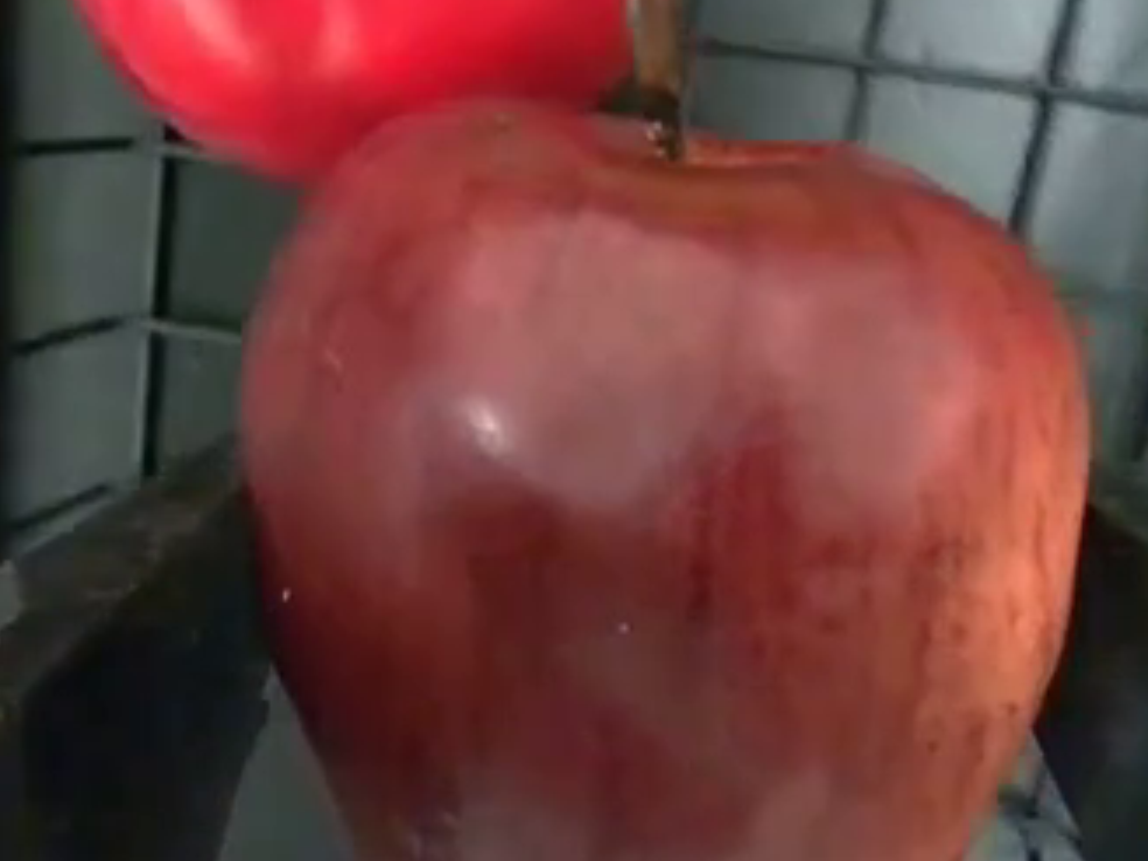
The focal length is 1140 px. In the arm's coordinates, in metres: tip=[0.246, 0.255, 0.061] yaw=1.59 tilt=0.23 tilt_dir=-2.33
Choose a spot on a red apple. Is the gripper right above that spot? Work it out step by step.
Red apple: pixel (663, 516)
Going straight down, the gripper lands at: (636, 474)
Offset right in the picture ≈ 0.005 m
Offset up in the picture ≈ 0.013 m, after correcting for the viewing angle (in raw pixels, the point is below the landing spot)
Picture right, in the arm's axes = (cos(yaw), sin(yaw)) = (cos(1.59), sin(1.59)) = (-0.019, 1.000)
Picture up, in the arm's axes = (-sin(yaw), cos(yaw)) = (-1.000, -0.019)
Move = offset right × picture right + offset up × picture up = 0.005 × (-0.019, 1.000) + 0.013 × (-1.000, -0.019) = (-0.013, 0.005) m
Goal = tip + move = (0.246, 0.255) + (-0.013, 0.005) = (0.233, 0.260) m
Distance to move = √((-0.013)² + 0.005²) = 0.014 m
Lined up (within 0.02 m)? 0.014 < 0.02, so yes
